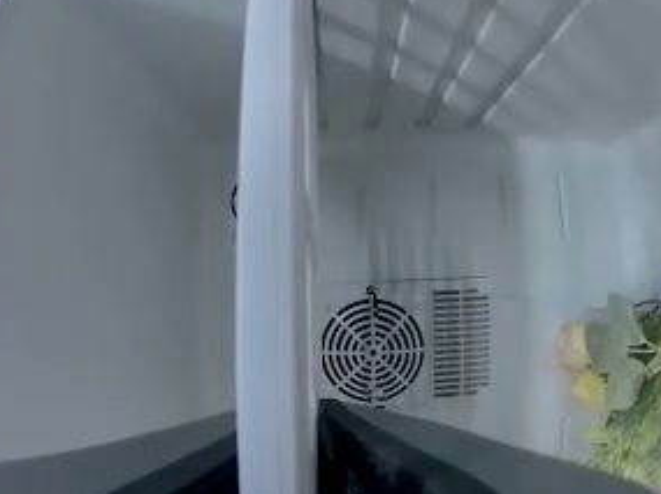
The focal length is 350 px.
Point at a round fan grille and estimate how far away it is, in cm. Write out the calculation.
Location: (369, 342)
Edges: (335, 386), (407, 313)
Span in the image = √((407 − 335)² + (386 − 313)²) = 103 px
Physical span ≈ 8.1 cm
Distance = focal length × physical span ÷ span in the image = 350 × 8.1 ÷ 103 = 27.5 cm
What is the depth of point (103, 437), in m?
0.146
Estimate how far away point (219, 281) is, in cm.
27.6
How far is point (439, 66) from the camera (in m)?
0.175
